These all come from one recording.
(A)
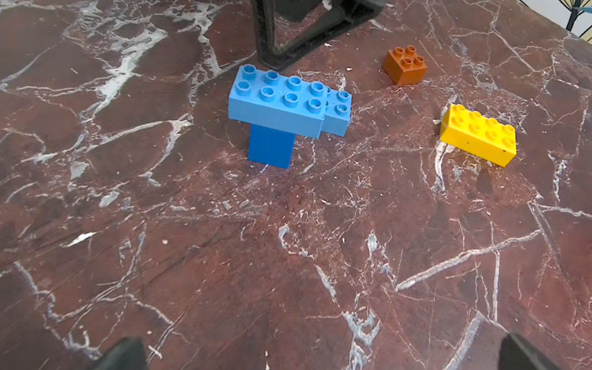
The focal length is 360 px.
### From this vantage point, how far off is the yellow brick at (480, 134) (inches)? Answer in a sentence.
From the lens, the yellow brick at (480, 134) is about 12.4 in away.

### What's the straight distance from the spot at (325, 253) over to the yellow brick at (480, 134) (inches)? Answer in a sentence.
The spot at (325, 253) and the yellow brick at (480, 134) are 7.1 in apart.

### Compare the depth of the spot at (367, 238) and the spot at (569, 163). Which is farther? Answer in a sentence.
Given the spot at (367, 238) and the spot at (569, 163), the farther one from the lens is the spot at (569, 163).

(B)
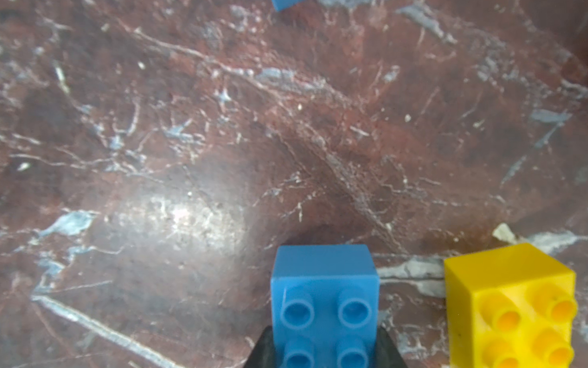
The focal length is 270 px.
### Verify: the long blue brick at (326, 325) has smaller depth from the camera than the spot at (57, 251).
Yep.

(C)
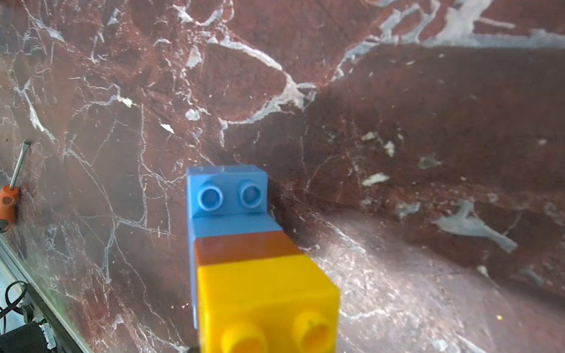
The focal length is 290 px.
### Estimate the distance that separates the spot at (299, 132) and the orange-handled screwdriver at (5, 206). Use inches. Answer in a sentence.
The spot at (299, 132) and the orange-handled screwdriver at (5, 206) sit about 18.9 in from each other.

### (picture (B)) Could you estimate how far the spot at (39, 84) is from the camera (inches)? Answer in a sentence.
The spot at (39, 84) lies at roughly 3.5 in from the camera.

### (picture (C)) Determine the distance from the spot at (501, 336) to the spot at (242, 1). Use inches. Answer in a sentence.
The straight-line distance between the spot at (501, 336) and the spot at (242, 1) is 7.2 in.

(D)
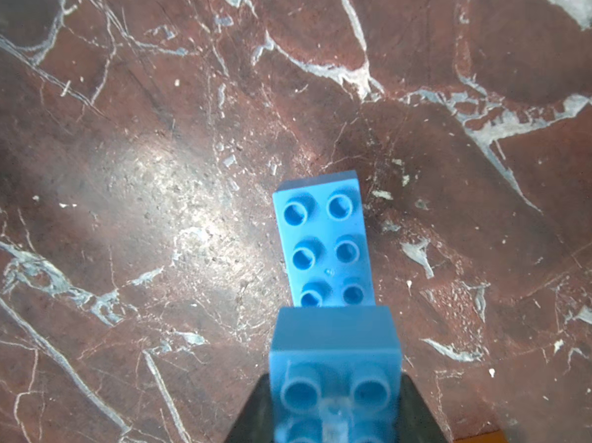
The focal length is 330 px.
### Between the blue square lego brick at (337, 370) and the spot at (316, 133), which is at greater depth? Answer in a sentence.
Of the blue square lego brick at (337, 370) and the spot at (316, 133), the one sitting further away is the spot at (316, 133).

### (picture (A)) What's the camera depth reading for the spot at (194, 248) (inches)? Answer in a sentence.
Along the camera's viewing axis, the spot at (194, 248) is 9.4 in out.

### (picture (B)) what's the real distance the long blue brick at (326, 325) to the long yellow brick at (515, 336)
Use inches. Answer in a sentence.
A string stretched from the long blue brick at (326, 325) to the long yellow brick at (515, 336) would measure 2.4 in.

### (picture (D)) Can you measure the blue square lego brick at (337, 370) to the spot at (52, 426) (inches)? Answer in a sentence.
From the blue square lego brick at (337, 370) to the spot at (52, 426) it is 10.1 in.

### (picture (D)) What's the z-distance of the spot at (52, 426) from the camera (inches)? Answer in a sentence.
As far as I can tell, the spot at (52, 426) is 9.8 in from the camera.

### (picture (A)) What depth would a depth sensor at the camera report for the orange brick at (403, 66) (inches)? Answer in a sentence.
The depth of the orange brick at (403, 66) is 13.8 in.

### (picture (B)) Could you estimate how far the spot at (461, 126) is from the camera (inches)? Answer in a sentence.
The estimated depth of the spot at (461, 126) from the camera is 3.2 in.

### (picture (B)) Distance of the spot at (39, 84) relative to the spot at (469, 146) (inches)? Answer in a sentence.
From the spot at (469, 146) to the spot at (39, 84) it is 5.3 in.

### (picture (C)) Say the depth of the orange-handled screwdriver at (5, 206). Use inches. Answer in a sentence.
Relative to the camera, the orange-handled screwdriver at (5, 206) sits at a depth of 15.2 in.

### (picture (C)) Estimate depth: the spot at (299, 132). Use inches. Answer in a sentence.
The spot at (299, 132) lies at roughly 5.8 in from the camera.

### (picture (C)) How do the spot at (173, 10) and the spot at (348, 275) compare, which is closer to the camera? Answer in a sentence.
When the spot at (173, 10) and the spot at (348, 275) are compared by distance to the camera, the closer is the spot at (348, 275).

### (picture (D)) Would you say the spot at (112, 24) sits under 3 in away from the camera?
Nope.

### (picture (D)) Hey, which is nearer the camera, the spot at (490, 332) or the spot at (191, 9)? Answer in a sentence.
The spot at (490, 332) and the spot at (191, 9) differ in depth, and the closer of them is the spot at (191, 9).

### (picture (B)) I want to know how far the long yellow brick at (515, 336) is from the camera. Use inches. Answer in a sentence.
The long yellow brick at (515, 336) sits 3.0 in from the camera.

